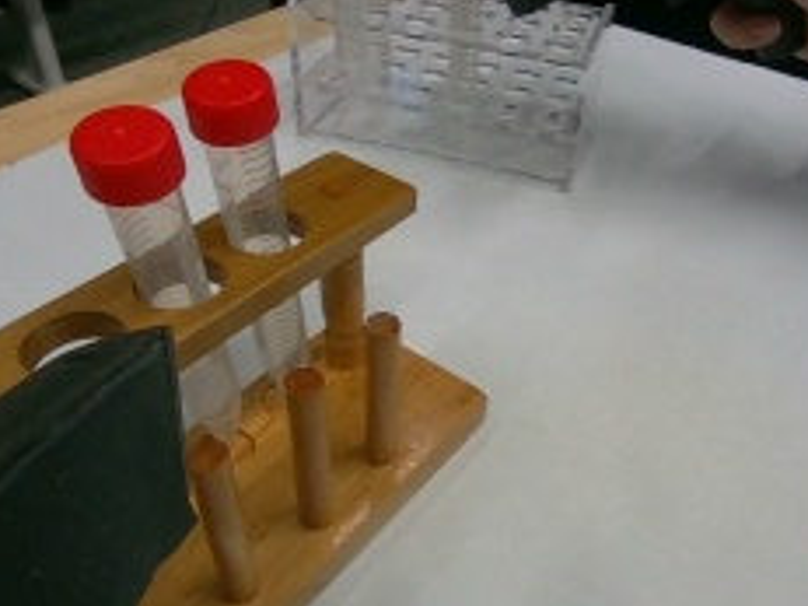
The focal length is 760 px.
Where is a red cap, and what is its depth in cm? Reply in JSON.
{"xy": [127, 145], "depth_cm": 15.1}
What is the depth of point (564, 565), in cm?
23.6
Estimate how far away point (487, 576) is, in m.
0.232
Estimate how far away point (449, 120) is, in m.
0.395
